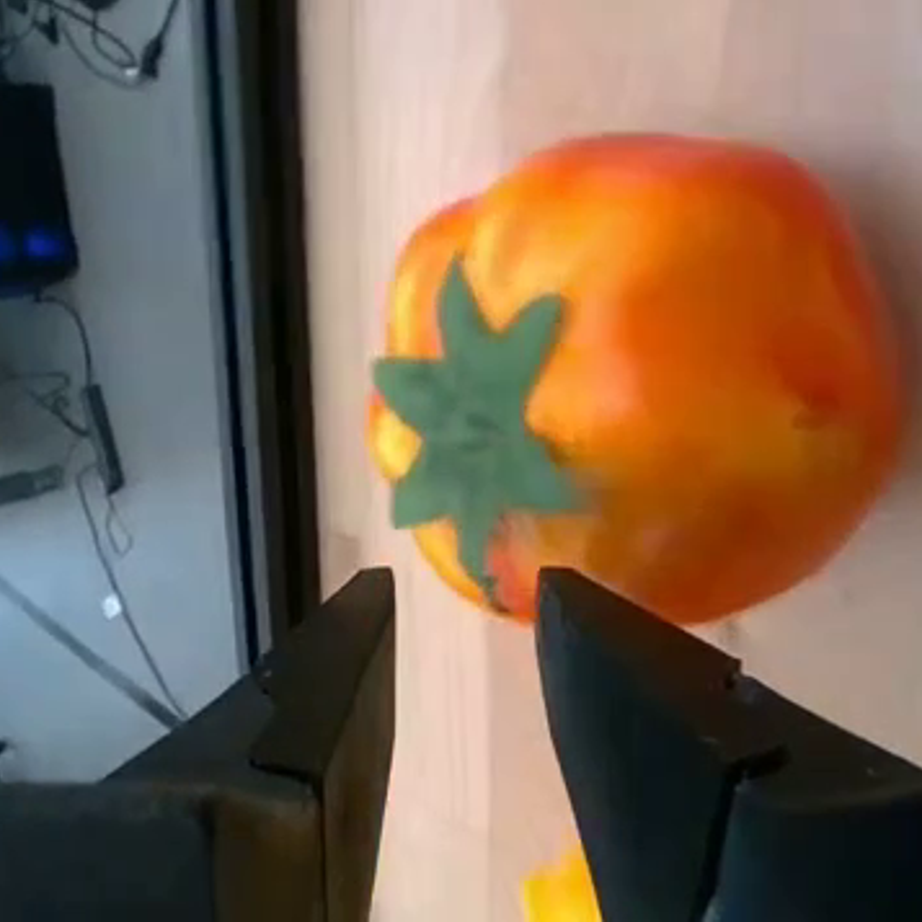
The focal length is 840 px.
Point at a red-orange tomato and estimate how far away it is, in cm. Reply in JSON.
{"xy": [641, 380], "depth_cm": 10.3}
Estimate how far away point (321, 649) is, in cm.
7.9
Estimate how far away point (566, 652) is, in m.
0.093
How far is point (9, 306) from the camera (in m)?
2.463
